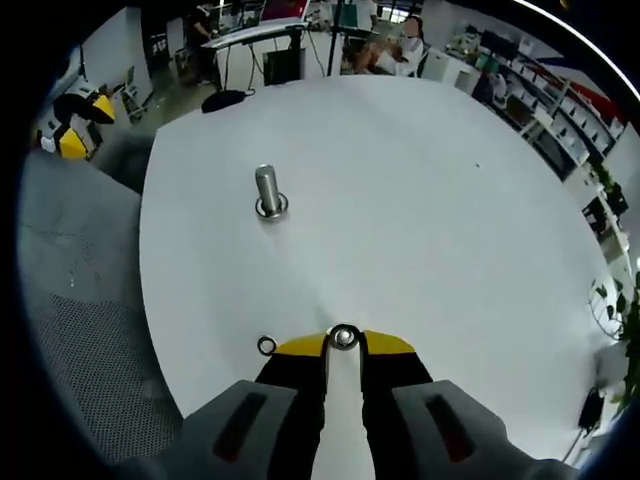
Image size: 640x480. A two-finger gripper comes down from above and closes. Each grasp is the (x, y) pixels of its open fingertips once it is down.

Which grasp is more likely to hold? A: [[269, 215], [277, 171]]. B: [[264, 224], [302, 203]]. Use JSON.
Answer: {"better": "A", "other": "misses"}

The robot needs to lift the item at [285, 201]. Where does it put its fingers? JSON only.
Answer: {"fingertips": [[250, 197], [287, 187]]}

